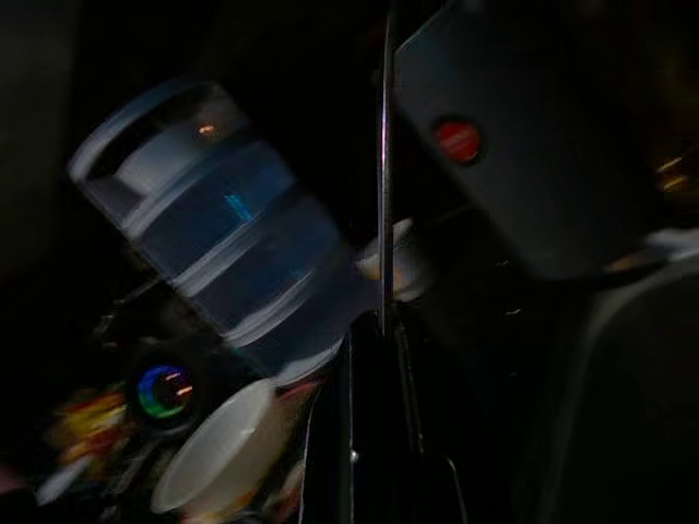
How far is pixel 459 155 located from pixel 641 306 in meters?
0.194

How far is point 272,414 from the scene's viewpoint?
1.436 ft

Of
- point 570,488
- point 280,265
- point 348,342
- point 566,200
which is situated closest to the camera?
point 348,342

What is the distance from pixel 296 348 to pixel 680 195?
0.460m

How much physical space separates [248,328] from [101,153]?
0.938 feet

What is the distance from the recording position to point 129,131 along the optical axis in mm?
527

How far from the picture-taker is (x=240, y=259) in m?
0.572

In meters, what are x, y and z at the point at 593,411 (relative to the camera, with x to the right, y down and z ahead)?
(0.180, 0.117, 0.321)

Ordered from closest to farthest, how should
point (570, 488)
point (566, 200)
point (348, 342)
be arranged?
point (348, 342) < point (570, 488) < point (566, 200)

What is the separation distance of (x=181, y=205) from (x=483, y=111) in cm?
38.7

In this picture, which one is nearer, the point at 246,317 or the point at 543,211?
the point at 543,211

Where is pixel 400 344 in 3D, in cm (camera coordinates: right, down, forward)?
(1.0, 1.8, 8.7)

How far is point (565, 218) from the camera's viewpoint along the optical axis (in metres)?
0.351

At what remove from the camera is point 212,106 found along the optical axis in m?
0.567

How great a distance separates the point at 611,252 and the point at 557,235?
0.046m

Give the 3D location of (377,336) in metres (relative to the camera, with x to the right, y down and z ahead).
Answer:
(0.006, 0.017, 0.090)

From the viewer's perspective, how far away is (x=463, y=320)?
17.78 inches

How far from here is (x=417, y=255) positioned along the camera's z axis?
56.3 centimetres

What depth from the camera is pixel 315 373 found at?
57.0 cm

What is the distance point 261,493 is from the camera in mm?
396

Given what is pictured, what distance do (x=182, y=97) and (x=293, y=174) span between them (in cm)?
17.4

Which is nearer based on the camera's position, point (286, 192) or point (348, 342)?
point (348, 342)

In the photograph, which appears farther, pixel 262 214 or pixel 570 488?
pixel 262 214
